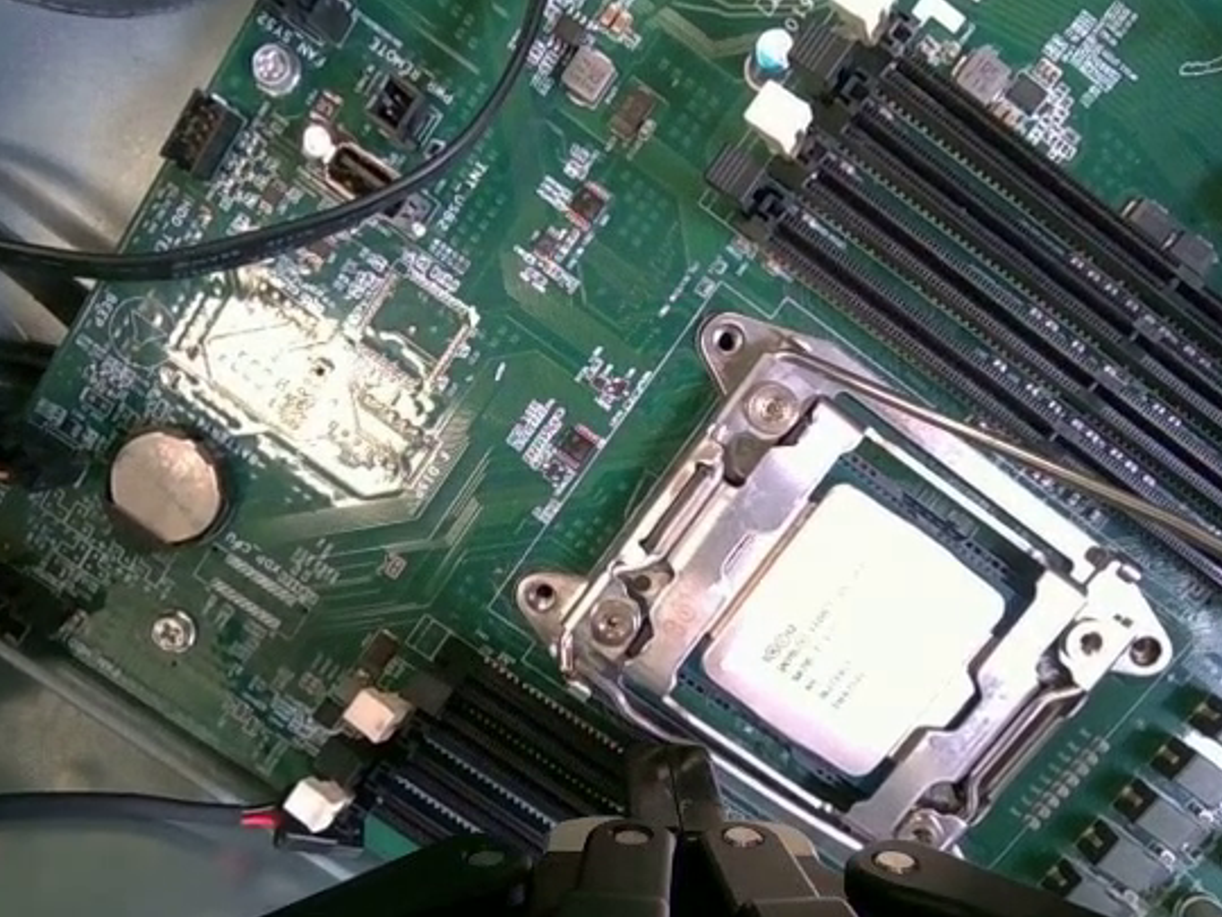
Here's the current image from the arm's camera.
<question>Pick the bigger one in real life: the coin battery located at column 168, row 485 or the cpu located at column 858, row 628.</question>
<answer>cpu</answer>
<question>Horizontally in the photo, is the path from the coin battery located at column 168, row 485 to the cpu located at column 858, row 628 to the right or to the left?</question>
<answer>right</answer>
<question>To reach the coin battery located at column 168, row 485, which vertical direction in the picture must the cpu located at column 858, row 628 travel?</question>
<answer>up</answer>
